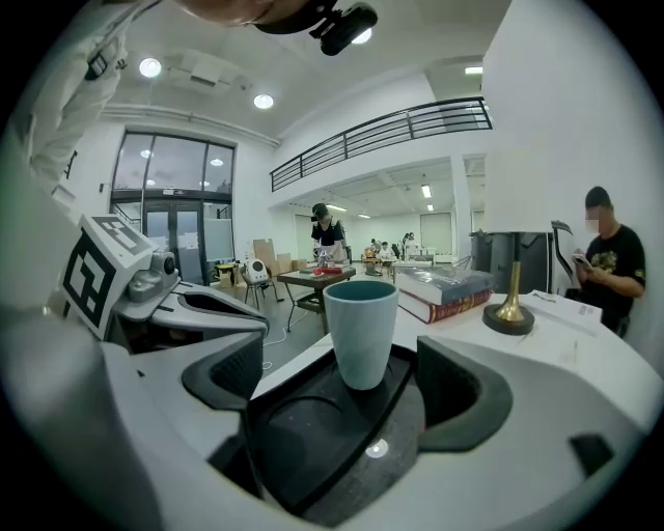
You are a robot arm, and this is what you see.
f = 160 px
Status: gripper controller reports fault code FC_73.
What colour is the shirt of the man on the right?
Mostly black
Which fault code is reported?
FC_73
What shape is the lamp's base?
The base is round.
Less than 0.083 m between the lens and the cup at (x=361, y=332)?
no
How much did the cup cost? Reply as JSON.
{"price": null, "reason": "can't tell from the photo"}
